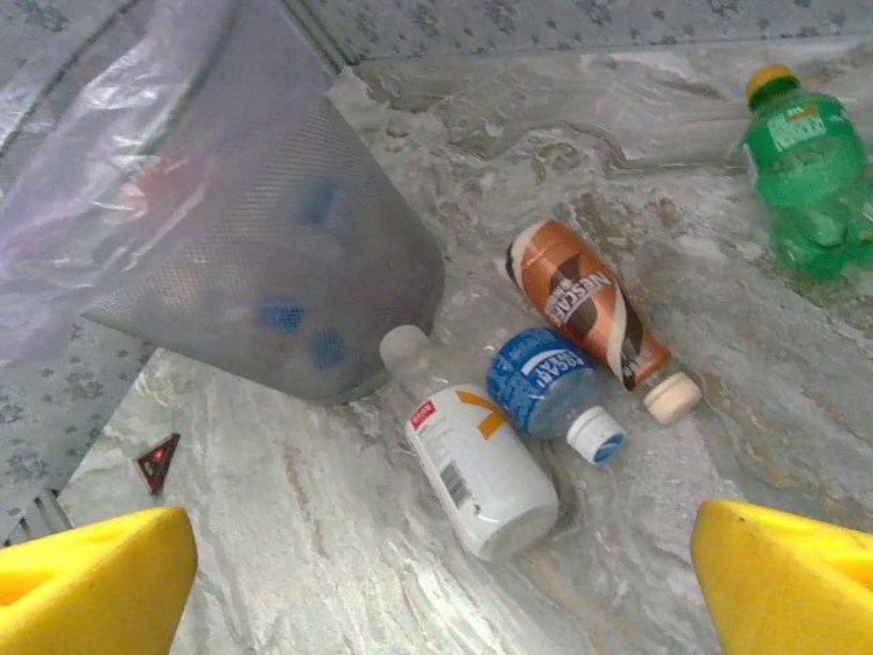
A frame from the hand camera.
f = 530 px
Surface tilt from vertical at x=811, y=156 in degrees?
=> 83°
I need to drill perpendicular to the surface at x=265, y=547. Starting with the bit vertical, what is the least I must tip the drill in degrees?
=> 0°
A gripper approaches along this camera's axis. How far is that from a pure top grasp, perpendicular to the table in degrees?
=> 41°
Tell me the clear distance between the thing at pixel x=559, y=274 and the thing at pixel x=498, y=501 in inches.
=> 2.6 in
